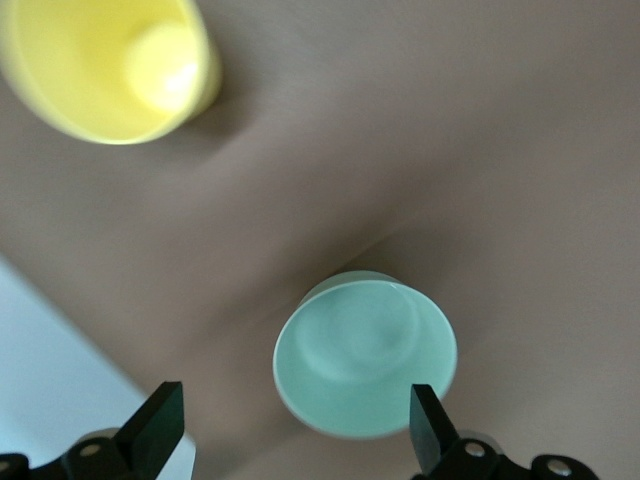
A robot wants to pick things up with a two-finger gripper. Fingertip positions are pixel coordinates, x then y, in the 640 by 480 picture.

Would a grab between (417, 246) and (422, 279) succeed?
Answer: No

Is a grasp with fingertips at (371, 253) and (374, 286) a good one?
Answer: Yes

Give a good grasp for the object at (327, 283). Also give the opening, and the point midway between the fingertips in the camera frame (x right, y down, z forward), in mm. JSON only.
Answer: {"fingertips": [[342, 254], [350, 291]], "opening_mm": 28, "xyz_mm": [16, 20, 264]}

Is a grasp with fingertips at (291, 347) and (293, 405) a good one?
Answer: No

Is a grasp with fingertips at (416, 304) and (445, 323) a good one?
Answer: No

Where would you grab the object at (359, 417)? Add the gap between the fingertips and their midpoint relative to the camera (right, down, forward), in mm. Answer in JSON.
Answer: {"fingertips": [[413, 341], [460, 329]], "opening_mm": 35, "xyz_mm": [82, 66, 279]}

